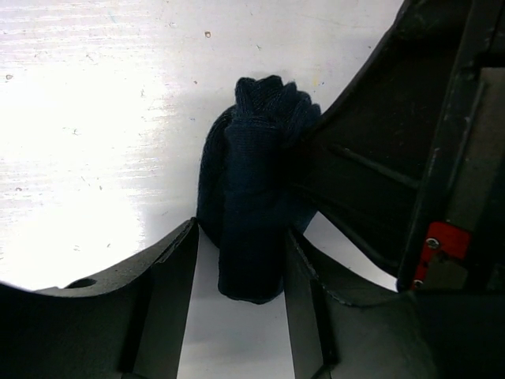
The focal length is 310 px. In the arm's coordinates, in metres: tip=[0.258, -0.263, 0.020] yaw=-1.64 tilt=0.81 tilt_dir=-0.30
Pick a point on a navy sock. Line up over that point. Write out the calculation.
Navy sock: at (248, 207)
Going straight down, the gripper lands at: (239, 228)
Offset right in the picture ≈ 0.001 m
Offset up in the picture ≈ 0.012 m
Picture right, in the arm's axes = (cos(yaw), sin(yaw)) = (cos(-1.64), sin(-1.64)) = (-0.069, -0.998)
Picture up, in the arm's axes = (-sin(yaw), cos(yaw)) = (0.998, -0.069)
Move = offset right * picture right + offset up * picture up = 0.001 * (-0.069, -0.998) + 0.012 * (0.998, -0.069) = (0.012, -0.002) m
Target = tip + move = (0.258, -0.263) + (0.012, -0.002) = (0.270, -0.265) m
Length of the move = sqrt(0.012^2 + (-0.002)^2) = 0.012 m
Lined up to begin with (within 0.02 m)? 0.012 < 0.02, so yes
